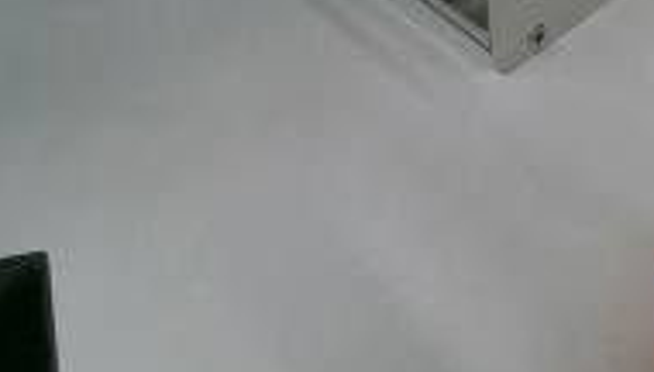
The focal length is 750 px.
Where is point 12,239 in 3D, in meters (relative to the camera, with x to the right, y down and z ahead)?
(-0.119, 0.020, 0.283)

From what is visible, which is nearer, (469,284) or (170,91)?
(469,284)

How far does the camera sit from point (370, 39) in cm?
29.7

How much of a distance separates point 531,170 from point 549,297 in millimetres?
46

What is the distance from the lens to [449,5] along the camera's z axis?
0.278 m

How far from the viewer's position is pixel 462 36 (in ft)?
0.937

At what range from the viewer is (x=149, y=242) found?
0.871 feet

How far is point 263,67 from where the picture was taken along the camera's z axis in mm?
304

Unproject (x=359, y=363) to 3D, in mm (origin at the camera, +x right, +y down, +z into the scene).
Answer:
(10, 52, 218)

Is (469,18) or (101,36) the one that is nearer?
(469,18)

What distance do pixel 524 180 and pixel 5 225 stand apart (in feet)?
0.636

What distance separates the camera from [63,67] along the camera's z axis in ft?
1.105

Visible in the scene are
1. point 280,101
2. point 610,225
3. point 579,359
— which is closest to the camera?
point 579,359

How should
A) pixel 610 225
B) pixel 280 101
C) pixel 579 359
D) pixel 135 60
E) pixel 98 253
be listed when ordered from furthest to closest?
pixel 135 60
pixel 280 101
pixel 98 253
pixel 610 225
pixel 579 359

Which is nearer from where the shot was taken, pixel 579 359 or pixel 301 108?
pixel 579 359

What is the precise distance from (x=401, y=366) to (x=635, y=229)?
81 mm

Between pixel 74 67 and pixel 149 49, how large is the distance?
36mm

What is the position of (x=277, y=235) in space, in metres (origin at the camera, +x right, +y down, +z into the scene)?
(-0.017, 0.017, 0.252)

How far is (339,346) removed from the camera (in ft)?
0.731

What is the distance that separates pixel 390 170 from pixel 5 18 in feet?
0.738

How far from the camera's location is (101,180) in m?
0.289

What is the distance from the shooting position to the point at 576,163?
0.785 ft

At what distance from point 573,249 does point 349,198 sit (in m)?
0.075
